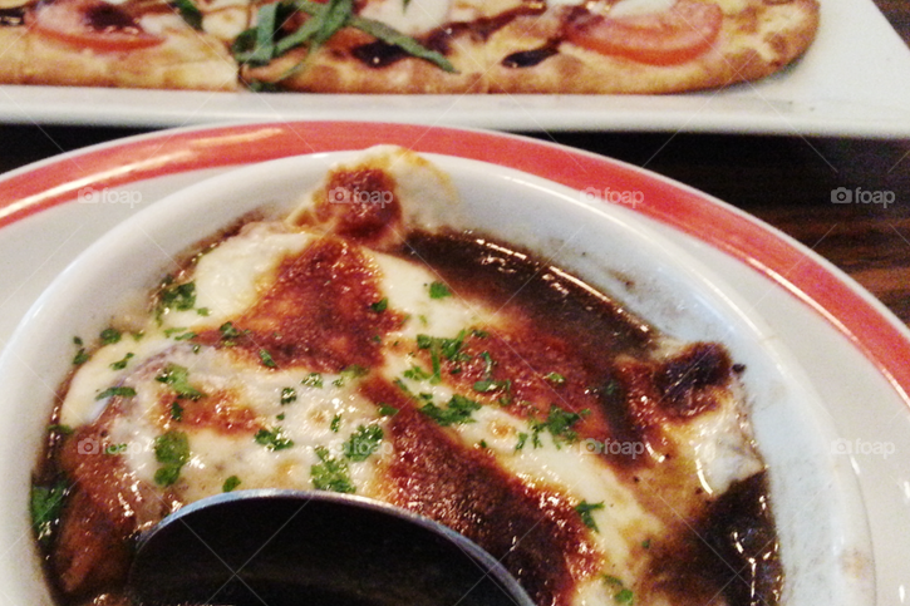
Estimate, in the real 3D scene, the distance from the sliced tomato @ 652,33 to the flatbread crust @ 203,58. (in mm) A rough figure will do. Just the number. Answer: 130
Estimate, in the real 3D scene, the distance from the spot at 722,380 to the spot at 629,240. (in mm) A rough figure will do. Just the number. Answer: 31
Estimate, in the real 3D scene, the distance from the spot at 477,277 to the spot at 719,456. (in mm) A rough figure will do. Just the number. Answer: 56
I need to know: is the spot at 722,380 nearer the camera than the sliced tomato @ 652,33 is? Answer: Yes
